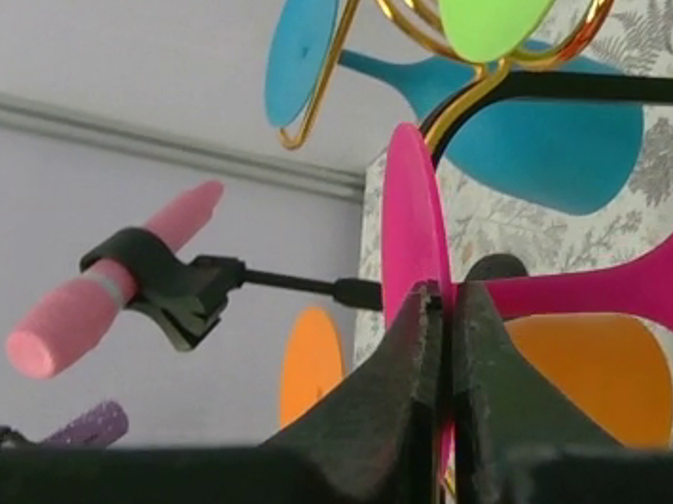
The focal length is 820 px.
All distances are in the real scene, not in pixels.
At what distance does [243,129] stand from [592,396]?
28.06 inches

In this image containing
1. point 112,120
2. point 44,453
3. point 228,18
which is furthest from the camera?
point 112,120

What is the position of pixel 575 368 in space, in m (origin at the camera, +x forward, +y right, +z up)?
(0.364, 0.108, -0.053)

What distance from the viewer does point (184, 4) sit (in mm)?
774

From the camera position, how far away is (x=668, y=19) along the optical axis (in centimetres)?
55.7

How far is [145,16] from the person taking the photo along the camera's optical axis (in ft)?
2.604

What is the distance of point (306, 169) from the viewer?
1.092 meters

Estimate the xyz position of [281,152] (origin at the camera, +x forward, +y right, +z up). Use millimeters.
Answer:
(1059, -66, 128)

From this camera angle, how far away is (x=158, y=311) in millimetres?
584

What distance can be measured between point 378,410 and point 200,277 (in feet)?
1.685

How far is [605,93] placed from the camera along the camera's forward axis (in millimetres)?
292

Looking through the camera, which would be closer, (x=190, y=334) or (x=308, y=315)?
(x=308, y=315)

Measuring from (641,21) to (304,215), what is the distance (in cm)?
59.0

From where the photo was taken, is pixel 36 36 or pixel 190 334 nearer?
pixel 190 334

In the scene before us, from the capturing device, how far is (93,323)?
54.1cm

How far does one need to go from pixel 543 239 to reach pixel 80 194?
57.7 cm

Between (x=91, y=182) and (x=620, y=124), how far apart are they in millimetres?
760

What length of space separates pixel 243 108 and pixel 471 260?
0.340 m

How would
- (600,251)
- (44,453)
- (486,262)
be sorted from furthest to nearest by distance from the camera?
(486,262), (600,251), (44,453)

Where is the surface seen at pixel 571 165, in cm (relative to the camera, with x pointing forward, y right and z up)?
(37.5, 11.1, 4.1)

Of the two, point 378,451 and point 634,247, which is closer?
point 378,451

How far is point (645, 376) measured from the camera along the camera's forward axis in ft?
1.218

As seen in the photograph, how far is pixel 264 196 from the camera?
42.64 inches
